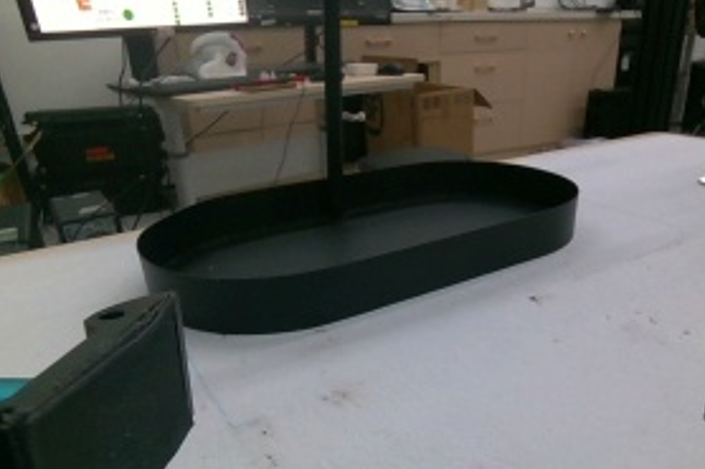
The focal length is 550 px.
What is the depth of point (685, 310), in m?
0.279
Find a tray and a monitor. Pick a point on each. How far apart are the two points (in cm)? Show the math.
Tray: at (287, 257), depth ~ 35.6 cm
Monitor: at (74, 11), depth ~ 139.2 cm
Difference in the image plane ~ 101.1 cm
Depth difference = 139.2 - 35.6 = 103.6 cm
Total distance = sqrt(difference in the image plane**2 + depth difference**2) = sqrt(101.1**2 + 103.6**2) = 144.8 cm
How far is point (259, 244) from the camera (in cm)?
37.5
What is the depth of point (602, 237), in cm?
37.6
